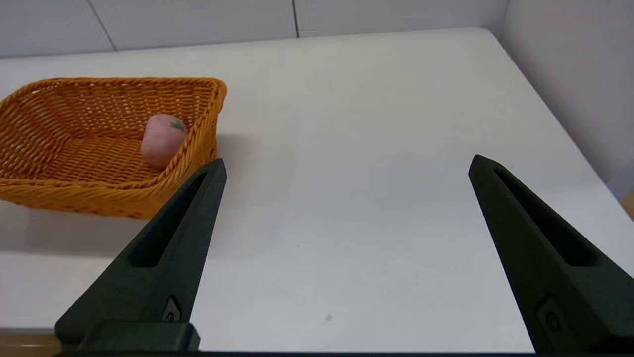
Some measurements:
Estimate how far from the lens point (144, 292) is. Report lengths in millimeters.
70 mm
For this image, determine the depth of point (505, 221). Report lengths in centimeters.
9.8 cm
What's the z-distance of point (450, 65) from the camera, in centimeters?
50.8 cm
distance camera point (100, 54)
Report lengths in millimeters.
578 mm
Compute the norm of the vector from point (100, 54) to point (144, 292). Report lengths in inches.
26.1 in
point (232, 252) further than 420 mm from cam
no
